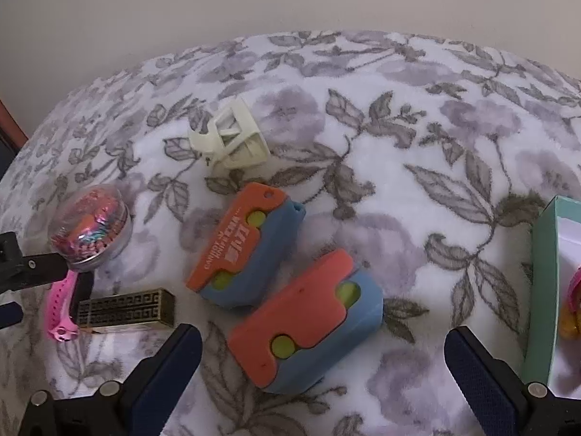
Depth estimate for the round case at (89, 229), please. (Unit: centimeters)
14.9 centimeters.
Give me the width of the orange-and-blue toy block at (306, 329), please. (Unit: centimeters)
4.0 centimeters.
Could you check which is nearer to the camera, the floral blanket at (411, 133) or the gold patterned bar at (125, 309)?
The gold patterned bar.
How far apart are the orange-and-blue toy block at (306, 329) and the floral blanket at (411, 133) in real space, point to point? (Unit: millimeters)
149 millimeters.
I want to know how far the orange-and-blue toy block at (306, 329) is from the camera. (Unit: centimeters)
12.1 centimeters.
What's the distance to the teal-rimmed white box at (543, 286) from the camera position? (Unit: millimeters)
113 millimeters.
